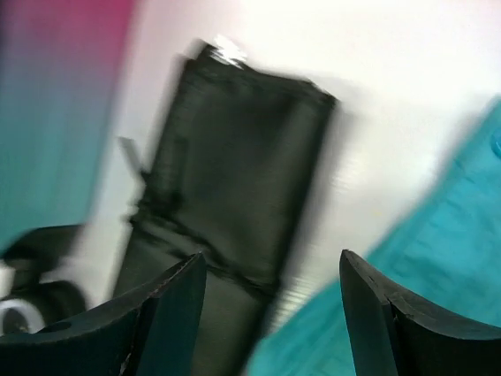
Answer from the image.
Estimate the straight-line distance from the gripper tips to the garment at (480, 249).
Roughly 112 mm.
